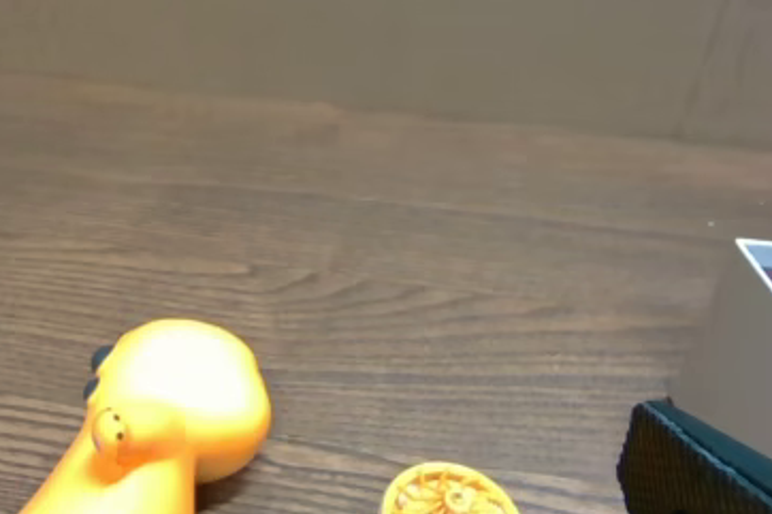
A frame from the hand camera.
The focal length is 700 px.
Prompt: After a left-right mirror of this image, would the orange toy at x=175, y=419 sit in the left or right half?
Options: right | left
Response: right

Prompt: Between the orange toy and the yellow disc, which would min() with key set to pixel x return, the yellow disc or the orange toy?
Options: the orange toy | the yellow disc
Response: the orange toy

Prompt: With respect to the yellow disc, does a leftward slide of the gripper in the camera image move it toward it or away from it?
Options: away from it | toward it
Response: away from it

